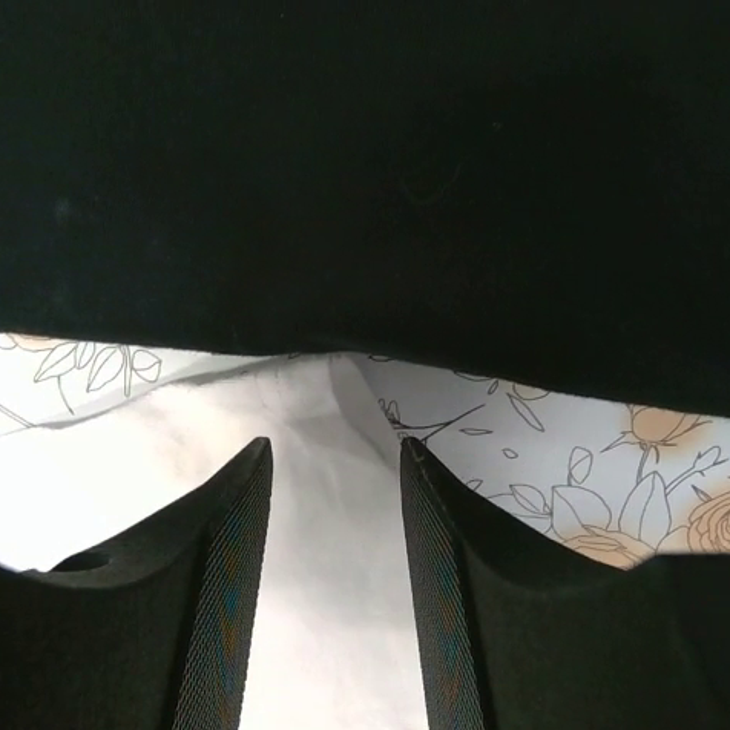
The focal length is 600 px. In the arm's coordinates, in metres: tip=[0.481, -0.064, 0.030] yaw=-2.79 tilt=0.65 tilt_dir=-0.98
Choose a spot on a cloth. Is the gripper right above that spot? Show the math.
Cloth: at (589, 180)
Going straight down, the gripper lands at: (345, 430)
Error right in the picture ≈ 0.051 m
Error up in the picture ≈ 0.062 m
Picture right, in the arm's axes = (cos(yaw), sin(yaw)) = (cos(-2.79), sin(-2.79)) = (-0.939, -0.344)
Picture up, in the arm's axes = (-sin(yaw), cos(yaw)) = (0.344, -0.939)
Move = error right × picture right + error up × picture up = 0.051 × (-0.939, -0.344) + 0.062 × (0.344, -0.939) = (-0.027, -0.076) m
New position = tip + move = (0.481, -0.064) + (-0.027, -0.076) = (0.454, -0.140) m
Length of the move = √((-0.027)² + (-0.076)²) = 0.081 m
Lined up (within 0.02 m)? 0.081 ≥ 0.02, so no
